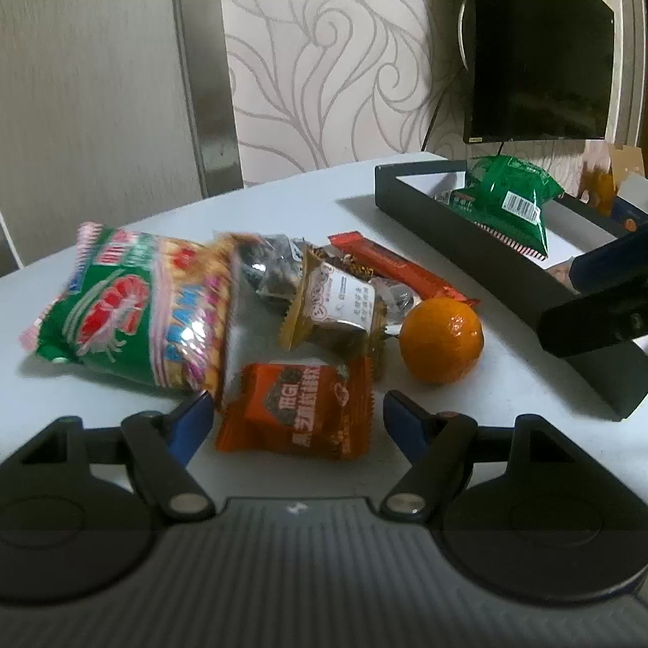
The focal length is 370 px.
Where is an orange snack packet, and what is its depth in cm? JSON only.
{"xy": [307, 410], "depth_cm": 14.6}
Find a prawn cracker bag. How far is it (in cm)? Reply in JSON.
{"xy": [141, 311], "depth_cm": 16.1}
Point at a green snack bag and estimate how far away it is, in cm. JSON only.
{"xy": [504, 194], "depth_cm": 25.0}
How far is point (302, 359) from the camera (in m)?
0.199
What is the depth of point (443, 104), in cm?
63.1
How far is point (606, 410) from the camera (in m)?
0.144
